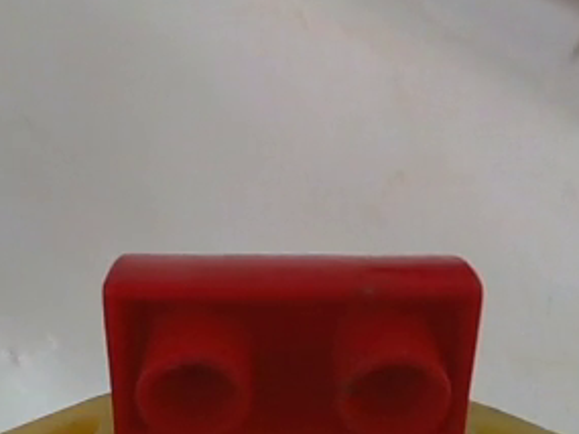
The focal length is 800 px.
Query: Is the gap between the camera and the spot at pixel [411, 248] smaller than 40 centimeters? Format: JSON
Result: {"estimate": true}
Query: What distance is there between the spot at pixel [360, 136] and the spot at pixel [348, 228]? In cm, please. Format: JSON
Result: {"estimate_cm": 2.6}
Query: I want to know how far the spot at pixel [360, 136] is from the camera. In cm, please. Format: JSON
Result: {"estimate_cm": 22.2}
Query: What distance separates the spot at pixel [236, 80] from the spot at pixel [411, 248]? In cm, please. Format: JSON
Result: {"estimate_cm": 6.8}
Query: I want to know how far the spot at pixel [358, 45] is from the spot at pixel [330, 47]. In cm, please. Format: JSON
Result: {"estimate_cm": 0.8}
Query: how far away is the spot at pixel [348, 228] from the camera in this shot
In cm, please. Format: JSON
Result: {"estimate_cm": 22.6}
